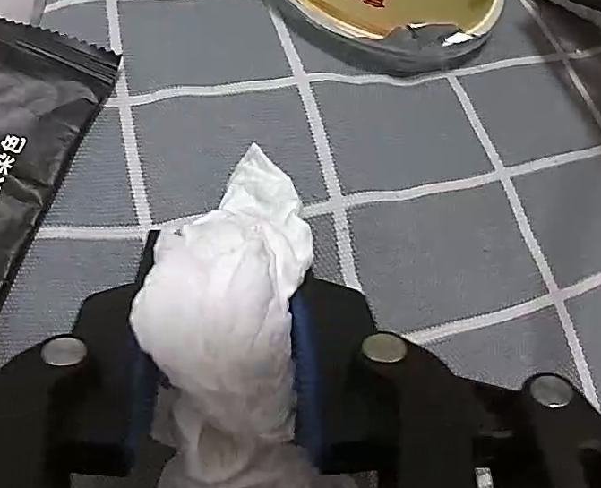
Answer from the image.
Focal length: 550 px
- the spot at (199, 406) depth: 8.9cm
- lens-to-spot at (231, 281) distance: 9.2cm
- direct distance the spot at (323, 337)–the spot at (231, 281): 1.8cm
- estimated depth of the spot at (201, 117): 13.8cm
